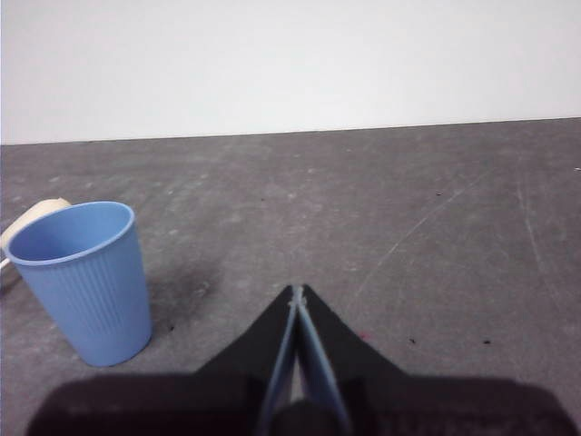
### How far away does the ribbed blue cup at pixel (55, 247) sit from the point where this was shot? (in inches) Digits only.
11.6

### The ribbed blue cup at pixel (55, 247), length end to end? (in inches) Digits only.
4.6

